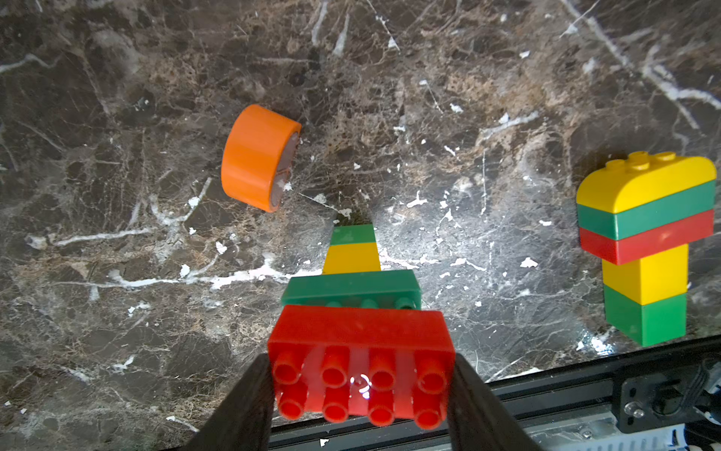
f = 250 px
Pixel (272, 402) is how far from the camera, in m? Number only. 0.091
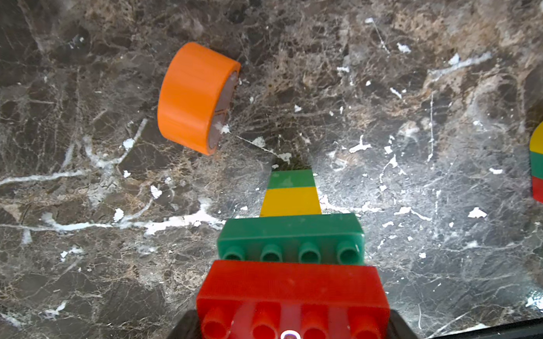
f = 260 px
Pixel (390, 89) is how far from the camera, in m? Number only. 0.179
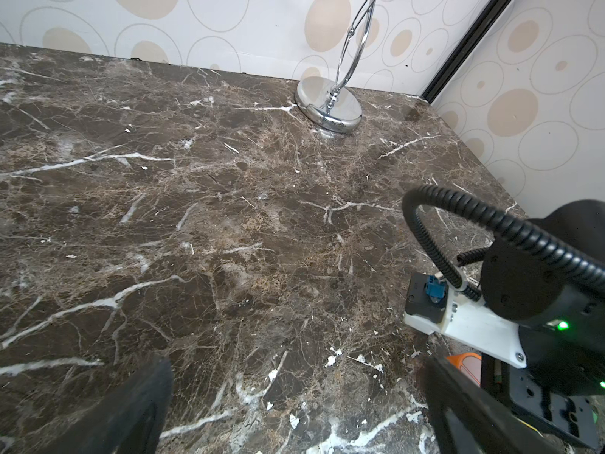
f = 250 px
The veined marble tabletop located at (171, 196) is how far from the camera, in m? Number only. 0.295
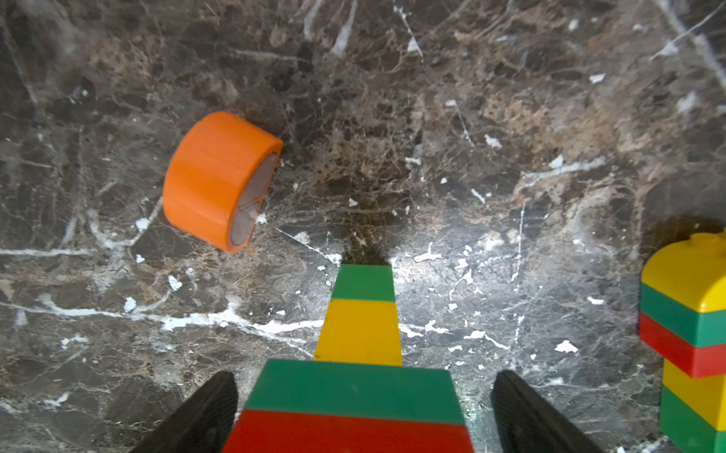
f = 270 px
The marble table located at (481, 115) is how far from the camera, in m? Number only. 0.141
